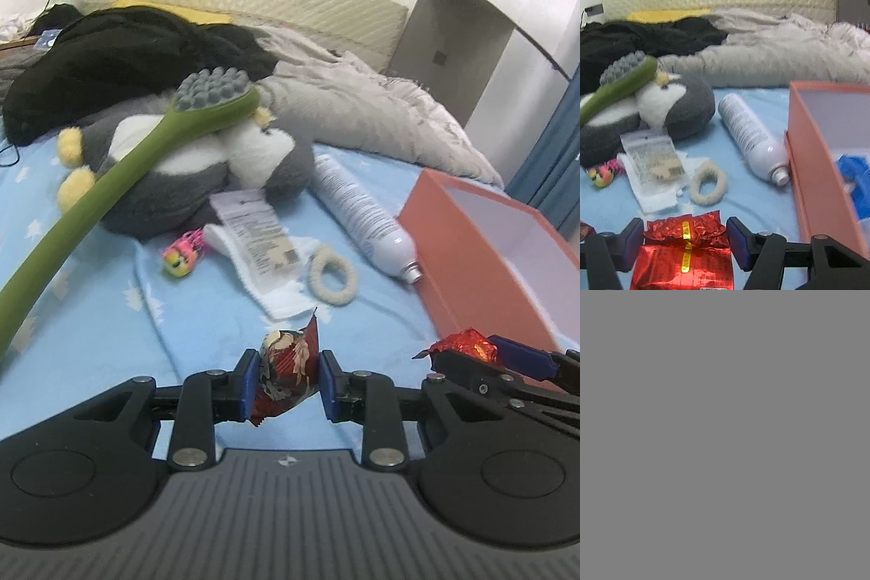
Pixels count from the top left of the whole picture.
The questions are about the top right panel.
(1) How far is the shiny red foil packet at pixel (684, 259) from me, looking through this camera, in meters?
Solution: 0.118 meters.
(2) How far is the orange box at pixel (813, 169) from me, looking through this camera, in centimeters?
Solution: 24.9 centimeters.
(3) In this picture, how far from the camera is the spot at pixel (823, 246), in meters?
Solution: 0.082 meters.
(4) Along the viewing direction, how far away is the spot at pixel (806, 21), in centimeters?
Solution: 117.8 centimeters.
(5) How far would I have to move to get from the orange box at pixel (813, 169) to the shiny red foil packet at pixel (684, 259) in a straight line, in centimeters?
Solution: 17.4 centimeters.
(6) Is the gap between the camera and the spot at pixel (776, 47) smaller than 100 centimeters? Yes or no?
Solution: Yes.
